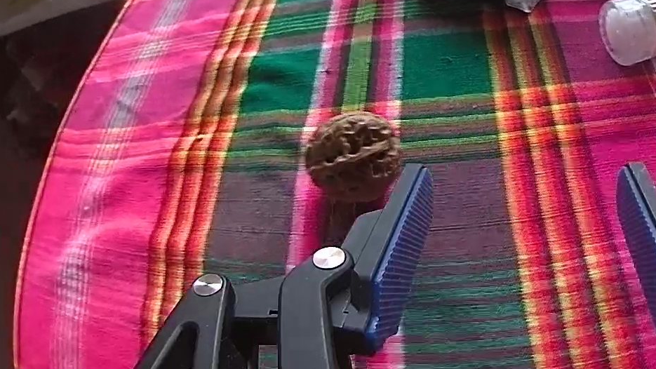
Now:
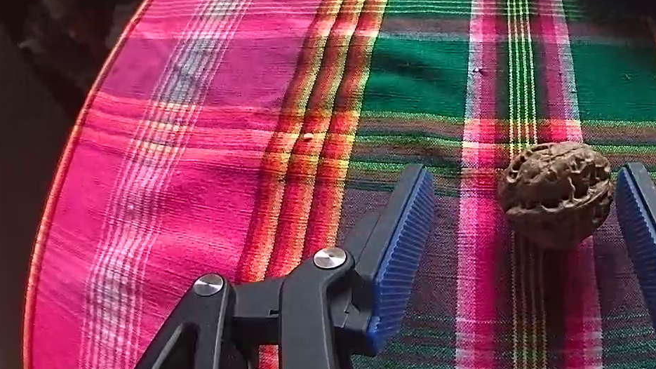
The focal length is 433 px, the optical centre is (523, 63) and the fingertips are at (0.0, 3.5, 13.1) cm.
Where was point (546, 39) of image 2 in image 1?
[382, 37]
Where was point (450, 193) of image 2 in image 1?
[291, 167]
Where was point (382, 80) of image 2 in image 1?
[253, 88]
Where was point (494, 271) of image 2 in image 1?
[317, 226]
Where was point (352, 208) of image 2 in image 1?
[225, 186]
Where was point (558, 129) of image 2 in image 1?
[380, 109]
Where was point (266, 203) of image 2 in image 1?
[172, 189]
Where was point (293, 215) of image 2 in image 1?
[188, 195]
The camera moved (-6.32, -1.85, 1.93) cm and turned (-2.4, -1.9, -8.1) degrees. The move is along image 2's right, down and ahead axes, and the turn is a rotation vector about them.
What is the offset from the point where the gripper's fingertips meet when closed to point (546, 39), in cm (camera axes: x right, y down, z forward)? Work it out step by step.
In image 1: (382, 37)
Lens distortion: small
With the camera's turn undone = (382, 37) rotated by (2.4, 1.9, 8.1) degrees = (403, 1)
Shift in x = 403 − 546 = -143 px
Pixels from centre = 403 − 523 = -120 px
Depth = (focal length × move right − pixels from centre × move ahead) ÷ shift = (433 × (-6.32) − (-120) × 1.93) ÷ (-143) = (-2736.56 − (-231.6)) ÷ (-143) = -2504.96 ÷ (-143) = 17.5 cm
Right of the camera = (x − centre x) × depth ÷ focal length = (546 − 523) × 17.5 ÷ 433 = 0.9 cm
Down from the camera = (y − centre y) × depth ÷ focal length = (39 − 63) × 17.5 ÷ 433 = -1.0 cm
From the fingertips = (right, down, depth) − fingertips = (0.9, -1.0, 17.5) − (0.0, 3.5, 13.1) = (0.9, -4.5, 4.4) cm
Between the fingers? no
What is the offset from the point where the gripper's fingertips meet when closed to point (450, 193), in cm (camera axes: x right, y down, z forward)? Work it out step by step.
In image 1: (291, 167)
Lens distortion: too large to triangulate
Depth by eye ≈ 12.5 cm
Right of the camera ≈ -2.2 cm
Down from the camera ≈ 3.9 cm
From the fingertips = (right, down, depth) − fingertips = (-2.2, 3.9, 12.5) − (0.0, 3.5, 13.1) = (-2.2, 0.4, -0.6) cm
Between the fingers? maybe
